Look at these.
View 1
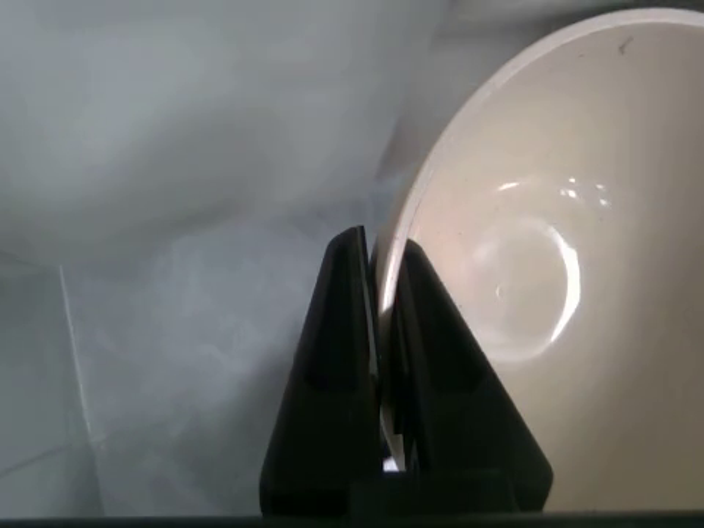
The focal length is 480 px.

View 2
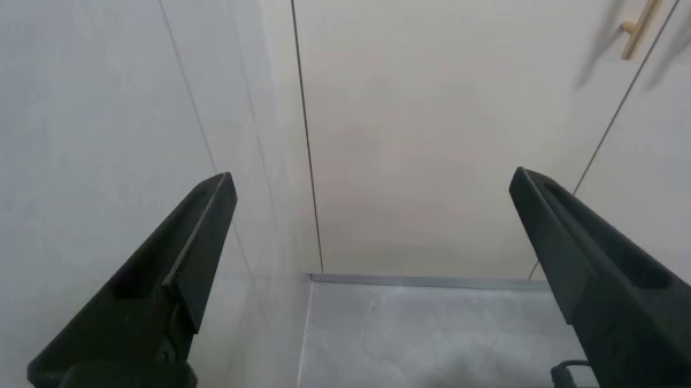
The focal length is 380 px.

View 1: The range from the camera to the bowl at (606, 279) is 16.8 centimetres.
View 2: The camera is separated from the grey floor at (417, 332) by 74.4 centimetres.
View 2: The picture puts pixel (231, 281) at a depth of 31.9 centimetres.
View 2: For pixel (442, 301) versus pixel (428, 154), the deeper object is pixel (442, 301).
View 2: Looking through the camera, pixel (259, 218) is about 38.7 centimetres away.
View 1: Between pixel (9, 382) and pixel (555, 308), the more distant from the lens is pixel (9, 382).
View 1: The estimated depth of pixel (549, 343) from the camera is 16.9 centimetres.
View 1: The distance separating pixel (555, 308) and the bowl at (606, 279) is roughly 2.0 centimetres.
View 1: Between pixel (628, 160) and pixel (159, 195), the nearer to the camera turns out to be pixel (628, 160).
